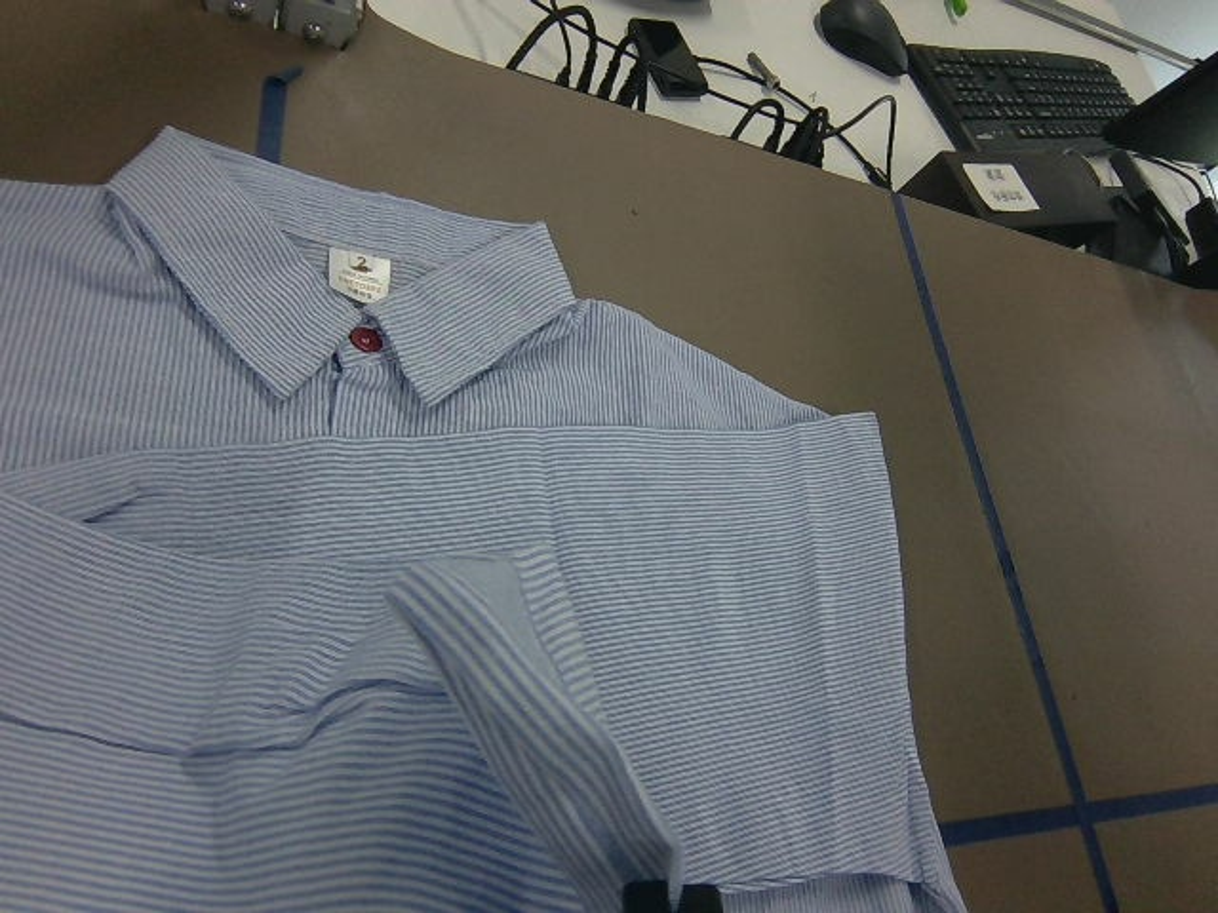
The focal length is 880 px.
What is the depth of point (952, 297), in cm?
58.6
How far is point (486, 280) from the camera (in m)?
0.40
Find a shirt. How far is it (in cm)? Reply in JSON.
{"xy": [720, 626], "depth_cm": 38.1}
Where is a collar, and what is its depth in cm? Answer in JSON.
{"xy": [480, 284], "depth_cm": 39.5}
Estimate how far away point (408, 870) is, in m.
0.27
